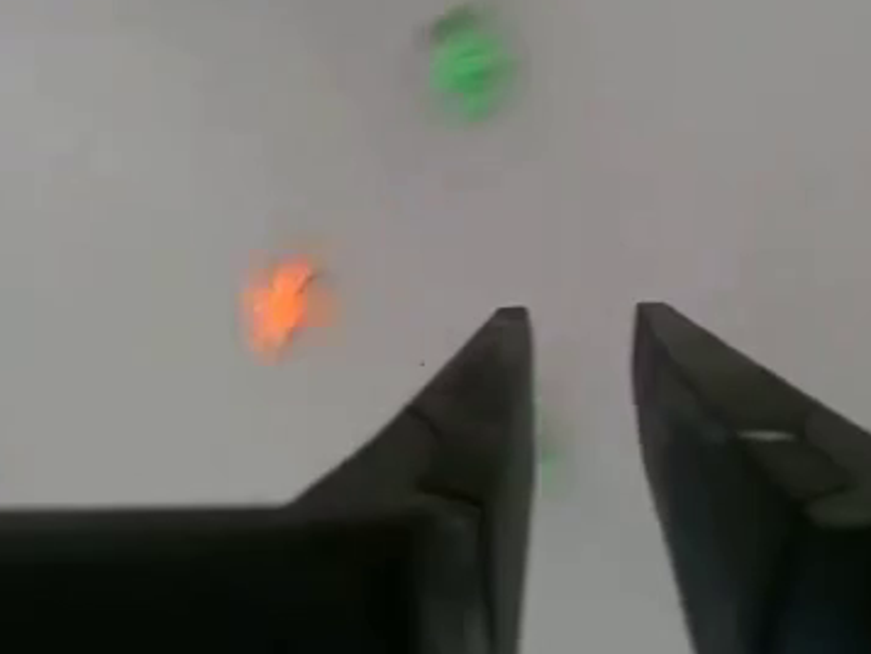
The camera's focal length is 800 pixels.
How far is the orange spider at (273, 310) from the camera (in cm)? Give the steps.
True size: about 2.6 cm
Opposite edges: (250, 329), (316, 279)
Size in pixels = sqrt((316 - 250)^2 + (329 - 279)^2) = 83 px
Distance from the camera = focal length * true size / size in pixels = 800 * 2.6 / 83 = 25.1 cm
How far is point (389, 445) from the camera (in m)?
0.068
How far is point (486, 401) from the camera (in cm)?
7.6
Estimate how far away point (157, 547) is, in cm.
3.5
